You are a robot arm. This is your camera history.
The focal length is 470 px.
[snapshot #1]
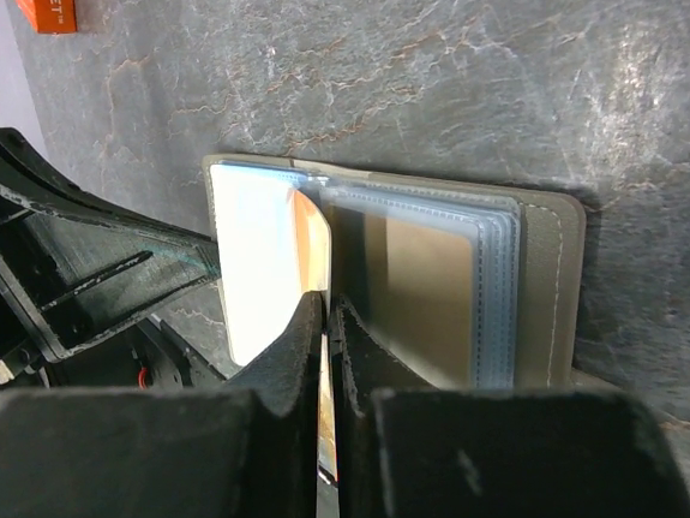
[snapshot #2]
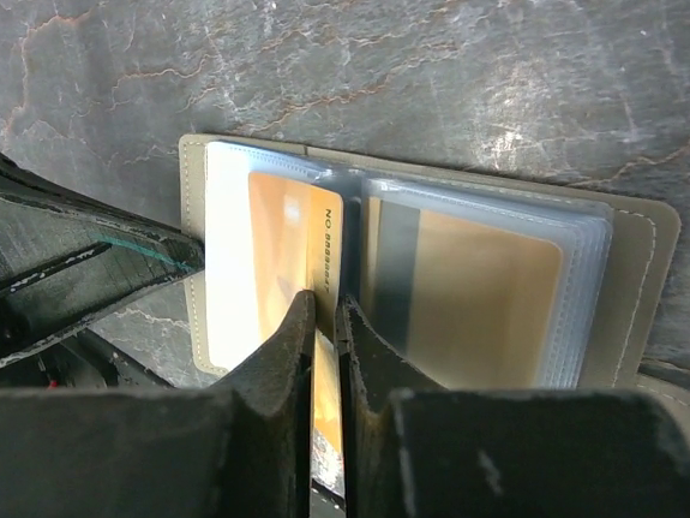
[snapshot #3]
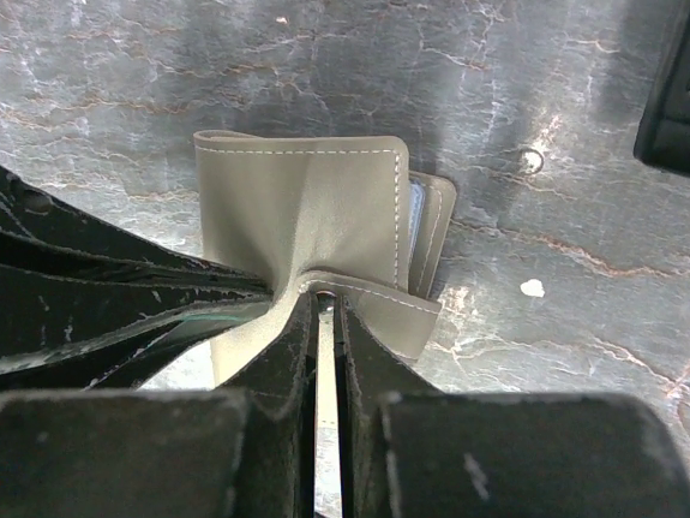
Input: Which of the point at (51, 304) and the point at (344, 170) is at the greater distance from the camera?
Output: The point at (344, 170)
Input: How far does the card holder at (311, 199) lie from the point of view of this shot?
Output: Approximately 14 cm
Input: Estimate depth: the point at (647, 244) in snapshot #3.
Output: Approximately 14 cm
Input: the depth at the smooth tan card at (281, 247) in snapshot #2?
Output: Approximately 16 cm
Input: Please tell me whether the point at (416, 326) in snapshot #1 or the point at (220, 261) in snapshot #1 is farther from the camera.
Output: The point at (220, 261) in snapshot #1
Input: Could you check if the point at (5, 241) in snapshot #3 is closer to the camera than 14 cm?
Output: Yes
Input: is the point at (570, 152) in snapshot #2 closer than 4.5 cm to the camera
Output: No
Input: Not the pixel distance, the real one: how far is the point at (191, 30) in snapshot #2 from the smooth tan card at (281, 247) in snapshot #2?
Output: Approximately 9 cm
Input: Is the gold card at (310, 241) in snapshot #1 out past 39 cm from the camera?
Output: No
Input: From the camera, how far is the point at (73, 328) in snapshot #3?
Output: Approximately 9 cm
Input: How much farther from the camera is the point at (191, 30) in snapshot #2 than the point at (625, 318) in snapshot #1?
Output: 7 cm
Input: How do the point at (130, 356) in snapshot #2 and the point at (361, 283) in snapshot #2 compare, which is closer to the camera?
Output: The point at (361, 283) in snapshot #2
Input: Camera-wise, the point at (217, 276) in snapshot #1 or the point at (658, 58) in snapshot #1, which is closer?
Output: The point at (658, 58) in snapshot #1
